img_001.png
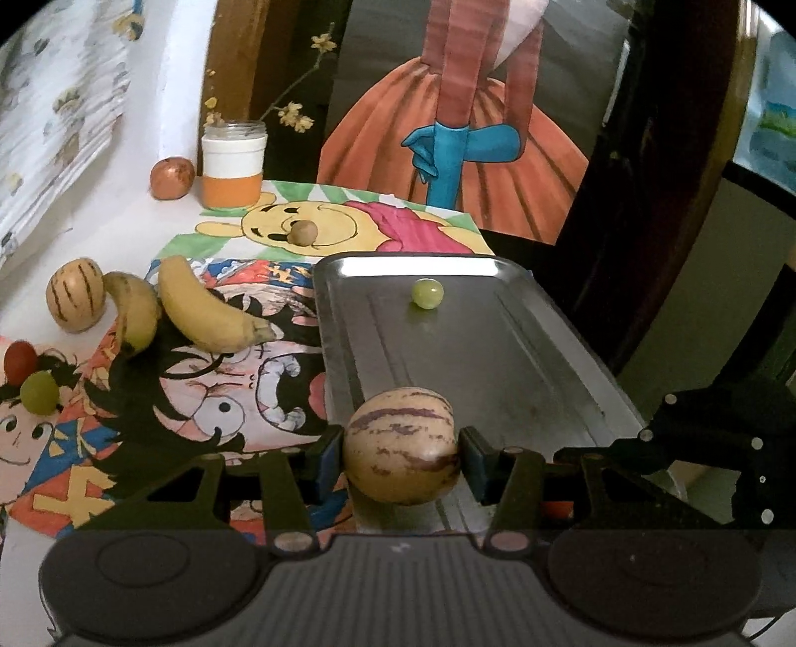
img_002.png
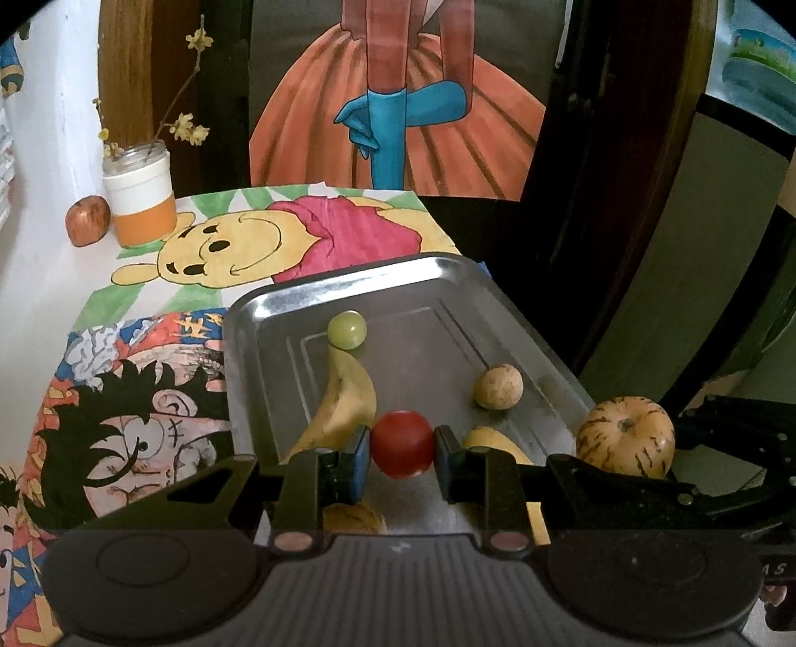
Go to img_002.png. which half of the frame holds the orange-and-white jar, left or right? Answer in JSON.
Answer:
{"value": "left"}
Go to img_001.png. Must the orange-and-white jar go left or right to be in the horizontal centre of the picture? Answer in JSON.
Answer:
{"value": "right"}
